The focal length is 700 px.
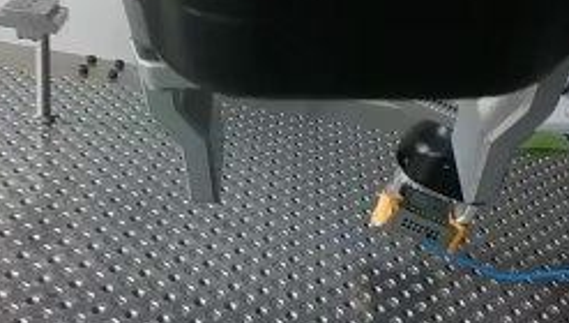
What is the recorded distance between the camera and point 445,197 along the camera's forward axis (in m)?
0.50

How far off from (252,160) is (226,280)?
0.557ft

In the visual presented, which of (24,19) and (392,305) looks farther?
(24,19)

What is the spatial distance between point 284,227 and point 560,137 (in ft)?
1.26

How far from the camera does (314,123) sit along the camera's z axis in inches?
28.07

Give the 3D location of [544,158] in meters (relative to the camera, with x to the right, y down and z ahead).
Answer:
(0.273, -0.004, 0.734)

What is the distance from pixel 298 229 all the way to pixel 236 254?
62 mm

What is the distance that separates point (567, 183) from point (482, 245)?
6.94 inches

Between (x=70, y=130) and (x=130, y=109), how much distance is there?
0.232 ft

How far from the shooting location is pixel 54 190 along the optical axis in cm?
53.7

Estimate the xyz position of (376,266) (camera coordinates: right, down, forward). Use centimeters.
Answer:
(6.8, 7.8, 51.8)

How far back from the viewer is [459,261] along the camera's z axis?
1.751 feet

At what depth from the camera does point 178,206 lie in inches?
21.48

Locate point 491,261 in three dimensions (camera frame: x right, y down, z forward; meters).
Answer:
(0.162, 0.079, 0.549)

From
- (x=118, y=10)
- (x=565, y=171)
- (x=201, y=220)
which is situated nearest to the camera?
(x=201, y=220)

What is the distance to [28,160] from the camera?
1.860 ft

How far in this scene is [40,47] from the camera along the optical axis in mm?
590

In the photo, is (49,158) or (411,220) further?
(49,158)

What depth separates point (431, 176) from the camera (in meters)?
0.47

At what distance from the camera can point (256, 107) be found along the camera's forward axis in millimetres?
722

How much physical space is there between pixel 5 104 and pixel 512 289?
0.46 meters

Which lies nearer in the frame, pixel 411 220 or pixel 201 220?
pixel 411 220

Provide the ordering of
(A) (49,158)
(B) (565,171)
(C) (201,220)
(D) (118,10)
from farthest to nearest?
(D) (118,10) → (B) (565,171) → (A) (49,158) → (C) (201,220)
